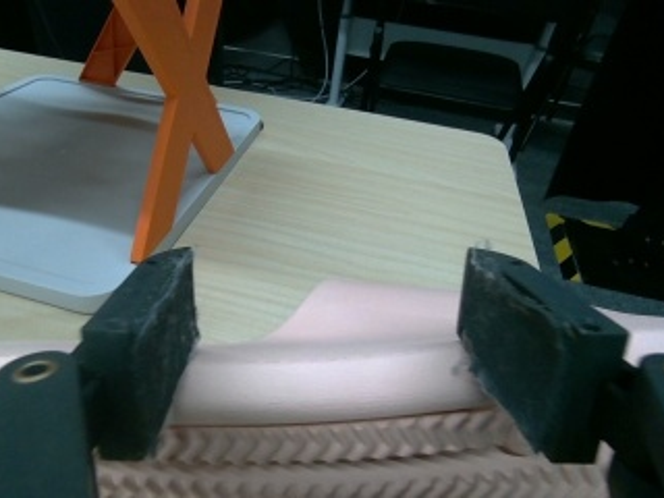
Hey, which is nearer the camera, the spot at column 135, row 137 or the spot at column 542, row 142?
The spot at column 135, row 137.
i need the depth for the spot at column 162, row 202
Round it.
24 cm.
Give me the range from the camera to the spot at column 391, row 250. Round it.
30 cm.
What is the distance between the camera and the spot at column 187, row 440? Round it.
11 cm.
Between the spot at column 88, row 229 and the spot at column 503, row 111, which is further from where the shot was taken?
The spot at column 503, row 111.
